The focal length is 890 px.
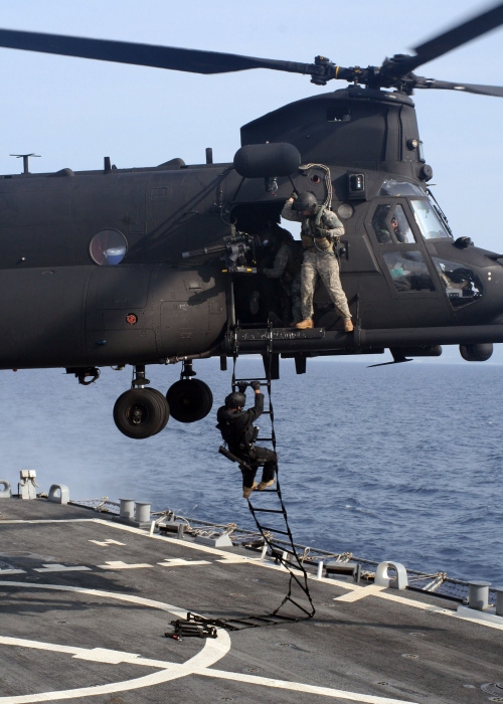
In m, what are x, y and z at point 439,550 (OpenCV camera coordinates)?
(8.49, 8.99, 40.41)

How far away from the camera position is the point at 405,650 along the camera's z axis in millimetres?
14695

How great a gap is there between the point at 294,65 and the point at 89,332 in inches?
211

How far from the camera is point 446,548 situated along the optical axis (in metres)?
40.8

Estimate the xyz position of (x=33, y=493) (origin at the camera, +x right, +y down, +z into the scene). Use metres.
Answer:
(-7.56, 4.90, 30.98)

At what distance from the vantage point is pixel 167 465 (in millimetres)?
66125

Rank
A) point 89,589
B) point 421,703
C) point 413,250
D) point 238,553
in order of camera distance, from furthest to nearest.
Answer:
point 238,553 > point 89,589 > point 413,250 > point 421,703

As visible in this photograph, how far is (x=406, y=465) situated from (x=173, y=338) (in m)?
55.5

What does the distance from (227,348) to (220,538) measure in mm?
10319

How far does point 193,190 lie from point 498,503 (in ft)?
139

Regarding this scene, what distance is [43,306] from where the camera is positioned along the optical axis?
1471 cm

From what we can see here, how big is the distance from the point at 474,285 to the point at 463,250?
582 millimetres

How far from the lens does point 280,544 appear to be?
77.2ft

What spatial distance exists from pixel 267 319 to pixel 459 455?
6332cm

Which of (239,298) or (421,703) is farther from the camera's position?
(239,298)

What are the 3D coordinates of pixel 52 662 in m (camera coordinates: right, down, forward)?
(-3.03, 4.74, 13.63)

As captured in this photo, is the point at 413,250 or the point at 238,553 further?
the point at 238,553

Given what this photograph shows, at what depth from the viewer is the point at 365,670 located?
44.4 ft

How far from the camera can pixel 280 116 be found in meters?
15.0

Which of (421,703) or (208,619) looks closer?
(421,703)

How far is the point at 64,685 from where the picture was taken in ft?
41.4

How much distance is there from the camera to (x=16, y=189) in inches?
618

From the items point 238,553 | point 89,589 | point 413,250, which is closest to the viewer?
point 413,250
